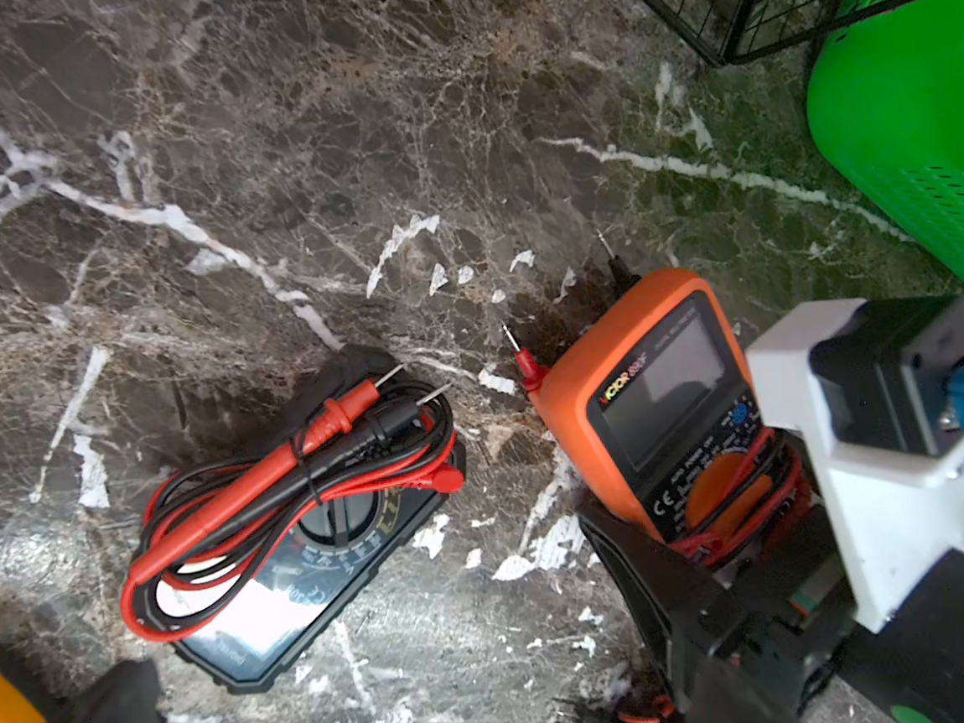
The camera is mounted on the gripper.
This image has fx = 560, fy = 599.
I need to center on the green basket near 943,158. Shift left or right? Reply in plain English.
Answer: Confirmed: right.
Give the lateral move that would center the gripper on the orange multimeter near 658,410. Reply in plain English.
Answer: 9.3 cm right, roughly.
In the wrist camera, up or down from the end effector centerline, how far is the green basket? Reply in plain English.
Answer: Looks like 5.8 cm up.
Is the target, the black multimeter near 289,515, left or right of where the fingers are? Reply in plain English.
Answer: My answer: left.
Along the viewing direction, how far away is the green basket? Reply in plain English.
Answer: Approximately 22.8 cm.
